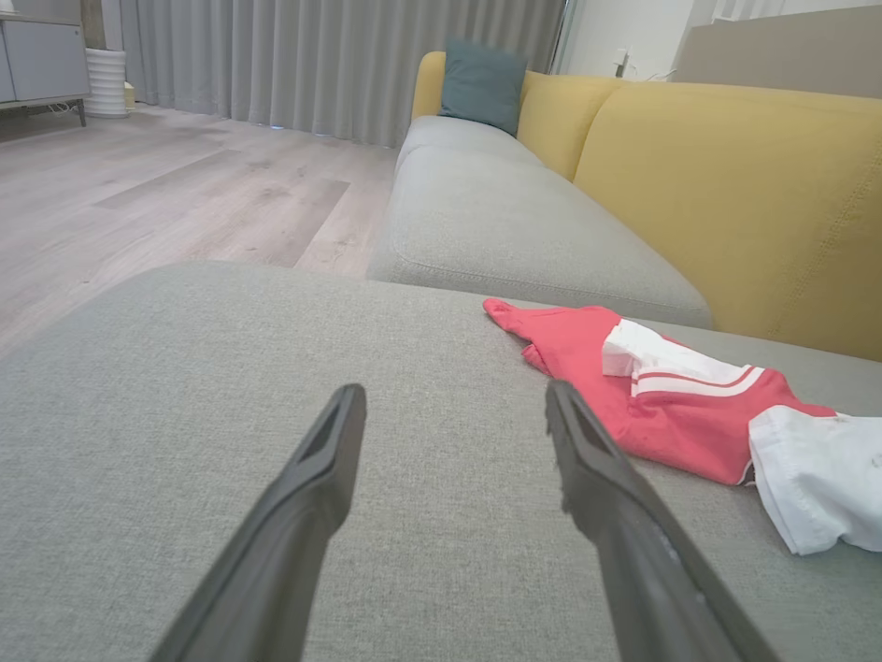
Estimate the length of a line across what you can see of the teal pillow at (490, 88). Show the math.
Physical span ≈ 42.6 cm
Edges: (445, 77), (519, 96)
Apparent span = sqrt((519 - 445)^2 + (96 - 77)^2) = 76 px
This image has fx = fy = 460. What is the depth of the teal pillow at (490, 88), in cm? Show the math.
Distance from the camera = focal length * physical span / apparent span = 460 * 42.6 / 76 = 257.8 cm
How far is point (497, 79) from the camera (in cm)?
250.3
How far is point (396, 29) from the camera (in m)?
3.130
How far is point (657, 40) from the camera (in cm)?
179.6
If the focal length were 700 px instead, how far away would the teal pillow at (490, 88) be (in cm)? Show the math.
Distance from the camera = focal length * physical span / apparent span = 700 * 42.6 / 76 = 392.4 cm
